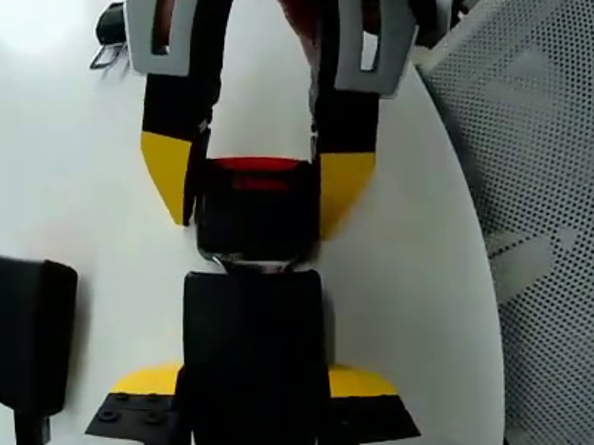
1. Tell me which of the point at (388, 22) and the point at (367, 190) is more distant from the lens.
The point at (367, 190).
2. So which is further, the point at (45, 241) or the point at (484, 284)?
The point at (484, 284).
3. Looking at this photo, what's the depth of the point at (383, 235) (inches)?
6.0 inches.
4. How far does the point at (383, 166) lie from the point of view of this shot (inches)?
6.6 inches.
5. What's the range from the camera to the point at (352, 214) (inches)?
6.1 inches.
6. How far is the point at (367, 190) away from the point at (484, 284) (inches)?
3.3 inches.
